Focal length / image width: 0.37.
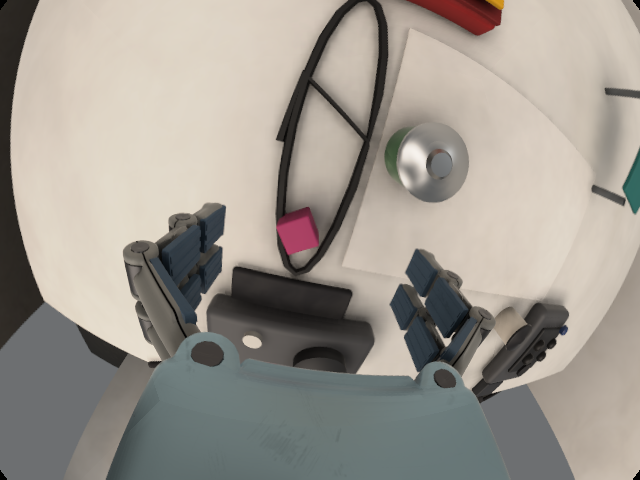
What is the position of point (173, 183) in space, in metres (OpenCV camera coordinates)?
(-0.168, -0.065, 0.231)

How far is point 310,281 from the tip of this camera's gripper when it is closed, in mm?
143

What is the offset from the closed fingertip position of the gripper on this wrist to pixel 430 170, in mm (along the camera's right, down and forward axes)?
(91, -69, 22)

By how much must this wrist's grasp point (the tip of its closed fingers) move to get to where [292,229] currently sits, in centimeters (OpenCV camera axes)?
(-2.3, -2.3, 7.4)

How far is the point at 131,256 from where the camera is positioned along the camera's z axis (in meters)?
0.07

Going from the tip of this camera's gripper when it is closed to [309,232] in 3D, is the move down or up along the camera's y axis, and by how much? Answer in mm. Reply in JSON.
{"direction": "up", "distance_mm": 20}

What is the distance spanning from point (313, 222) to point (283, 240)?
0.118 ft

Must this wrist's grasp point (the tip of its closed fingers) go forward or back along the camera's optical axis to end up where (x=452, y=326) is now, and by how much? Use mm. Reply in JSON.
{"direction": "back", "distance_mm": 54}

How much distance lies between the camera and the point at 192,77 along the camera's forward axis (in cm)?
18.3

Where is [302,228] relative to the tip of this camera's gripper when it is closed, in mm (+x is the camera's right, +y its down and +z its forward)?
(-14, -24, 73)

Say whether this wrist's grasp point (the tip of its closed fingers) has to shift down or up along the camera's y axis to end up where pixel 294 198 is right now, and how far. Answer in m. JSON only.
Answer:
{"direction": "up", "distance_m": 0.056}

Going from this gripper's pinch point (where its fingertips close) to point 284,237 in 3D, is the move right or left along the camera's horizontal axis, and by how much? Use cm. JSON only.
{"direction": "left", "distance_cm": 3.2}

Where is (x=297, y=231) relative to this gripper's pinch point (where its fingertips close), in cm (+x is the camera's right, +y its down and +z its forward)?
(-1.9, -2.1, 7.5)

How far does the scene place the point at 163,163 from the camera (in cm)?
22.1

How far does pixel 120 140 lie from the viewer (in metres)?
0.20

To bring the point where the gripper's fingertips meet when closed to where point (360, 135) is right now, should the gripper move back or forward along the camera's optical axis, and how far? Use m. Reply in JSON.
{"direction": "forward", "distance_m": 0.061}

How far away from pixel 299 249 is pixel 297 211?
0.131 feet

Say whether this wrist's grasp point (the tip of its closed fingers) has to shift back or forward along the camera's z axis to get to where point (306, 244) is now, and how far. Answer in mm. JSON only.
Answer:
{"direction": "forward", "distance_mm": 80}

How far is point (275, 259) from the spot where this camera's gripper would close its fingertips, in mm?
134

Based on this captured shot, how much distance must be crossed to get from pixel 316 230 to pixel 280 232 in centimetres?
4.0
